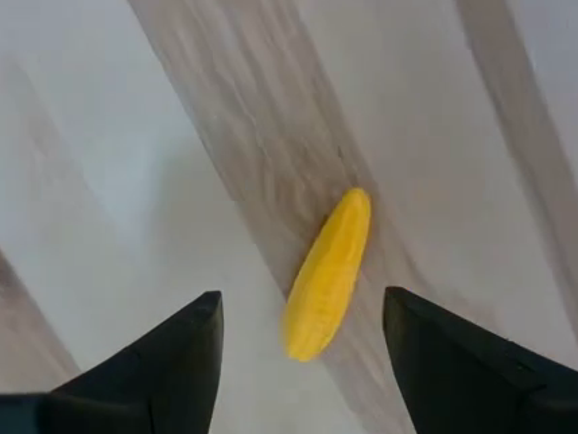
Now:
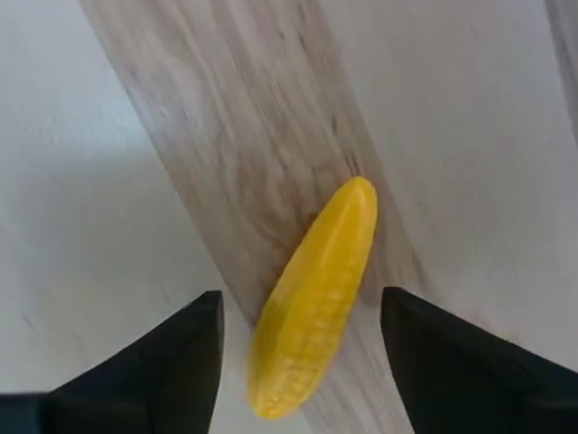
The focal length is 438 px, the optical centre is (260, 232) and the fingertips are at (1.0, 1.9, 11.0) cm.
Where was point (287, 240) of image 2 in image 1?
[309, 233]
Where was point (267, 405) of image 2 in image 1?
[297, 349]
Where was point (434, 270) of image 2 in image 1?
[419, 254]
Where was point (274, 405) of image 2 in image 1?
[301, 349]
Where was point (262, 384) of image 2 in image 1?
[293, 334]
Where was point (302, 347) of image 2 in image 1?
[321, 307]
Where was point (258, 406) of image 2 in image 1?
[290, 349]
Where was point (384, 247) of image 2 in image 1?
[379, 236]
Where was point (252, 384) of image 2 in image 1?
[286, 334]
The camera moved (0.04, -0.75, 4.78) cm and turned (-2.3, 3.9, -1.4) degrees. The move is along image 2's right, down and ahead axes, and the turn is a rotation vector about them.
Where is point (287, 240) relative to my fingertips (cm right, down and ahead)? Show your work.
In image 1: (309, 233)
Lens distortion: small
With the camera's turn undone = (309, 233) rotated by (2.3, -3.9, 1.4) degrees = (279, 216)
Disparity in y = 216 − 240 = -24 px
Pixels from centre = 216 − 232 = -16 px
Depth = (focal length × move down − pixels from centre × move ahead) / disparity = (438 × (-0.75) − (-16) × 4.78) / (-24) = (-328.5 − (-76.48)) / (-24) = -252.02 / (-24) = 10.5 cm
Right of the camera = (x − centre x) × depth / focal length = (287 − 260) × 10.5 / 438 = 0.6 cm
Down from the camera = (y − centre y) × depth / focal length = (240 − 232) × 10.5 / 438 = 0.2 cm
Offset = (right, down, depth) − fingertips = (0.6, 0.2, 10.5) − (1.0, 1.9, 11.0) = (-0.4, -1.7, -0.5) cm
Between the fingers? maybe
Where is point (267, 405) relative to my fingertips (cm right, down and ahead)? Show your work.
In image 1: (297, 349)
Lens distortion: small
With the camera's turn undone = (297, 349) rotated by (2.3, -3.9, 1.4) degrees = (264, 331)
Disparity in y = 331 − 405 = -74 px
Pixels from centre = 331 − 232 = 99 px
Depth = (focal length × move down − pixels from centre × move ahead) / disparity = (438 × (-0.75) − 99 × 4.78) / (-74) = (-328.5 − 473.22) / (-74) = -801.72 / (-74) = 10.8 cm
Right of the camera = (x − centre x) × depth / focal length = (267 − 260) × 10.8 / 438 = 0.2 cm
Down from the camera = (y − centre y) × depth / focal length = (405 − 232) × 10.8 / 438 = 4.3 cm
Offset = (right, down, depth) − fingertips = (0.2, 4.3, 10.8) − (1.0, 1.9, 11.0) = (-0.8, 2.4, -0.2) cm
Between the fingers? no
